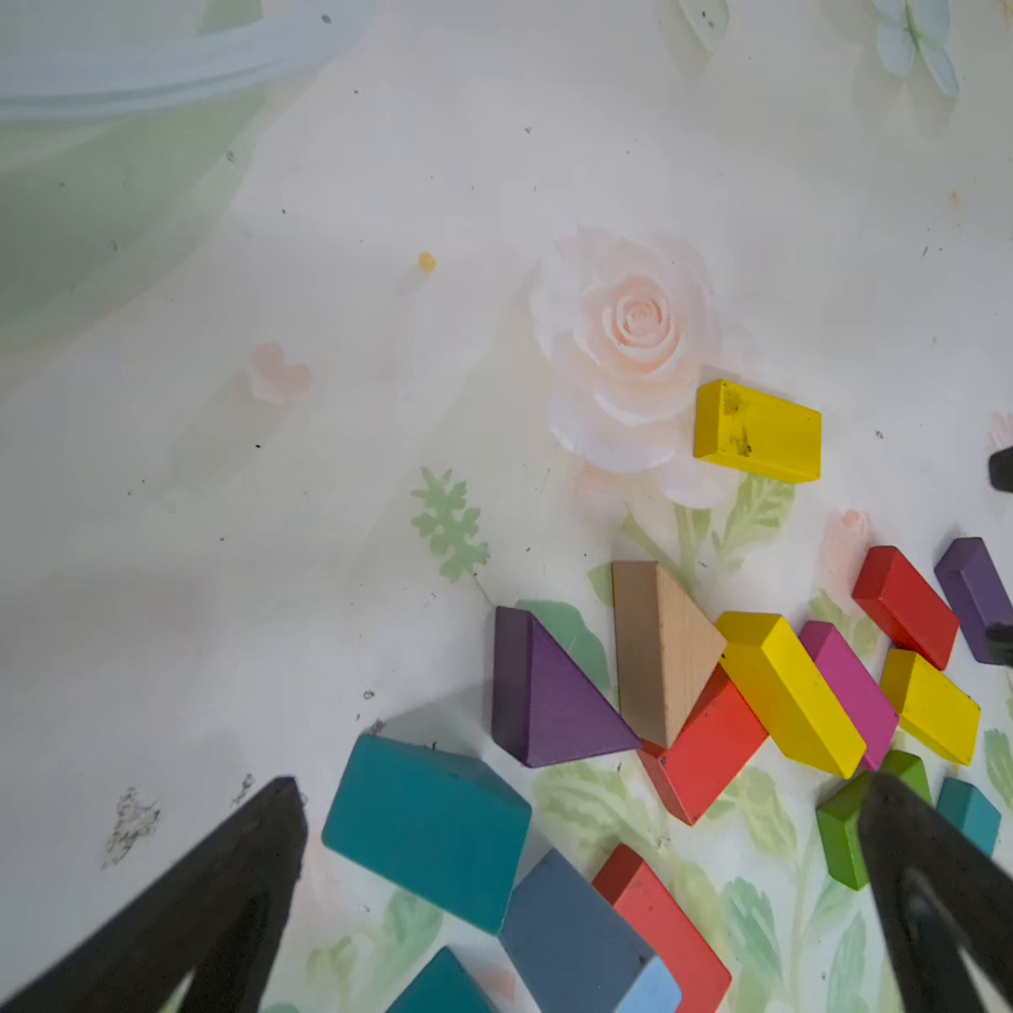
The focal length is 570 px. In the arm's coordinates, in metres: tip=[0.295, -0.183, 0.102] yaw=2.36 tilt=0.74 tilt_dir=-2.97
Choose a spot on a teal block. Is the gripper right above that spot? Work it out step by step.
Teal block: at (430, 820)
Spot straight below the gripper: (447, 691)
Offset right in the image ~ -0.010 m
Offset up in the image ~ -0.027 m
Image right, in the arm's axes = (cos(yaw), sin(yaw)) = (cos(2.36), sin(2.36)) = (-0.710, 0.704)
Image up, in the arm's axes = (-sin(yaw), cos(yaw)) = (-0.704, -0.710)
Move = offset right * image right + offset up * image up = -0.010 * (-0.710, 0.704) + (-0.027) * (-0.704, -0.710) = (0.026, 0.012) m
Target = tip + move = (0.295, -0.183) + (0.026, 0.012) = (0.321, -0.171) m
Distance to move = sqrt(0.026**2 + 0.012**2) = 0.029 m
Lined up (within 0.02 m)? 0.029 >= 0.02, so no
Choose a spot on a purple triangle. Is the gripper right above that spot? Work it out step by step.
Purple triangle: at (559, 723)
Spot straight below the gripper: (447, 691)
Offset right in the image ~ 0.025 m
Offset up in the image ~ -0.006 m
Image right, in the arm's axes = (cos(yaw), sin(yaw)) = (cos(2.36), sin(2.36)) = (-0.710, 0.704)
Image up, in the arm's axes = (-sin(yaw), cos(yaw)) = (-0.704, -0.710)
Move = offset right * image right + offset up * image up = 0.025 * (-0.710, 0.704) + (-0.006) * (-0.704, -0.710) = (-0.014, 0.022) m
Target = tip + move = (0.295, -0.183) + (-0.014, 0.022) = (0.281, -0.161) m
Distance to move = sqrt((-0.014)**2 + 0.022**2) = 0.026 m
Lined up (within 0.02 m)? 0.026 >= 0.02, so no
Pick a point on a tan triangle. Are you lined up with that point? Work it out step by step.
Tan triangle: at (671, 645)
Spot straight below the gripper: (447, 691)
Offset right in the image ~ 0.068 m
Offset up in the image ~ 0.012 m
Image right, in the arm's axes = (cos(yaw), sin(yaw)) = (cos(2.36), sin(2.36)) = (-0.710, 0.704)
Image up, in the arm's axes = (-sin(yaw), cos(yaw)) = (-0.704, -0.710)
Move = offset right * image right + offset up * image up = 0.068 * (-0.710, 0.704) + 0.012 * (-0.704, -0.710) = (-0.057, 0.039) m
Target = tip + move = (0.295, -0.183) + (-0.057, 0.039) = (0.238, -0.144) m
Distance to move = sqrt((-0.057)**2 + 0.039**2) = 0.069 m
Lined up (within 0.02 m)? 0.069 >= 0.02, so no
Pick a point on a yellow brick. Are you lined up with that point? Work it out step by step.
Yellow brick: at (755, 430)
Spot straight below the gripper: (447, 691)
Offset right in the image ~ 0.124 m
Offset up in the image ~ 0.089 m
Image right, in the arm's axes = (cos(yaw), sin(yaw)) = (cos(2.36), sin(2.36)) = (-0.710, 0.704)
Image up, in the arm's axes = (-sin(yaw), cos(yaw)) = (-0.704, -0.710)
Move = offset right * image right + offset up * image up = 0.124 * (-0.710, 0.704) + 0.089 * (-0.704, -0.710) = (-0.151, 0.024) m
Target = tip + move = (0.295, -0.183) + (-0.151, 0.024) = (0.144, -0.159) m
Distance to move = sqrt((-0.151)**2 + 0.024**2) = 0.153 m
Lined up (within 0.02 m)? 0.153 >= 0.02, so no
